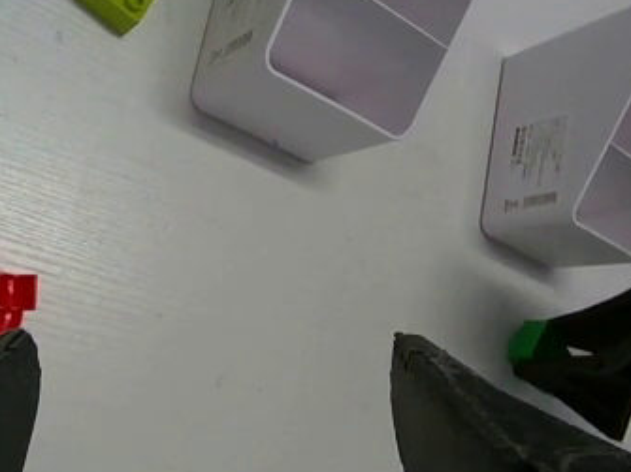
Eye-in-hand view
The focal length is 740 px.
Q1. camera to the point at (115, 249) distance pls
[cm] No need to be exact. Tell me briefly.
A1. The point at (115, 249) appears at a camera distance of 36cm.

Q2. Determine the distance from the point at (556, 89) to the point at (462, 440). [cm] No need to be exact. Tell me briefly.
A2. Taking depth into account, the point at (556, 89) and the point at (462, 440) are 46cm apart.

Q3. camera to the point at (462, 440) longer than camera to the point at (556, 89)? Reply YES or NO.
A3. NO

